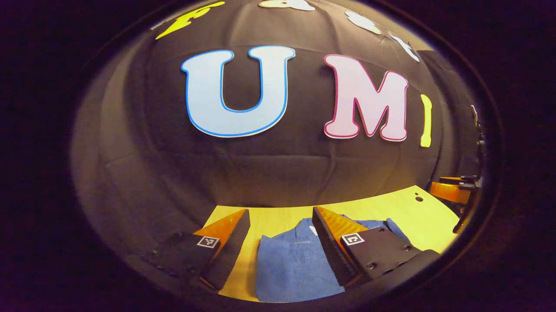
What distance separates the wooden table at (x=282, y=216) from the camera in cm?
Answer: The depth is 49 centimeters.
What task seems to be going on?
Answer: Folding or handling clothing
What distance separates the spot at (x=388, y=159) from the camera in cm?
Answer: Looks like 44 centimeters.
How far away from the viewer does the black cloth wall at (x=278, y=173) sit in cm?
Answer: Close to 47 centimeters.
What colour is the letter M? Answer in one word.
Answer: Pink
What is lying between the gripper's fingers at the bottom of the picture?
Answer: It is a folded piece of blue clothing that looks like a denim shirt.
